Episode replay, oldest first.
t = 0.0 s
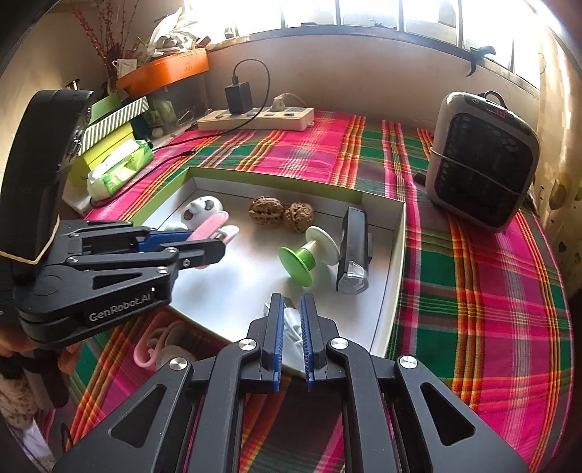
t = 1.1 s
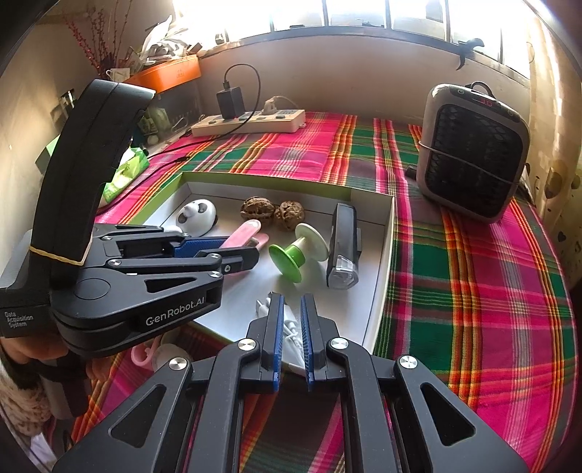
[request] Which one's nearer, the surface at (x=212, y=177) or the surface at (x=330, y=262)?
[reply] surface at (x=330, y=262)
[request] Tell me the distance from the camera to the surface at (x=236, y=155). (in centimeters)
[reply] 33.0
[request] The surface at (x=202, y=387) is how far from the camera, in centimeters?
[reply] 6.2
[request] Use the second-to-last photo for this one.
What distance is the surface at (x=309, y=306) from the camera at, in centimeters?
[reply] 10.4
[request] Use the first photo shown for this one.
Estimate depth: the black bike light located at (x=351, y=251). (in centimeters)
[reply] 14.7
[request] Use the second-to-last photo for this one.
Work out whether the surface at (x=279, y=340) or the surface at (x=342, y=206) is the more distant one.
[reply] surface at (x=342, y=206)
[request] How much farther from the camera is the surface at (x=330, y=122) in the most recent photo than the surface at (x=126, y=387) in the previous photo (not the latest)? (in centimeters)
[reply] 27.8
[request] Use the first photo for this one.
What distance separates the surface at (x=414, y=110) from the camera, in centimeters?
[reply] 37.3
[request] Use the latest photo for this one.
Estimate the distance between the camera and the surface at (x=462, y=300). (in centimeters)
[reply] 13.5
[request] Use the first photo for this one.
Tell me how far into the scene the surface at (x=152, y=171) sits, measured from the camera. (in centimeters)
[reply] 32.8
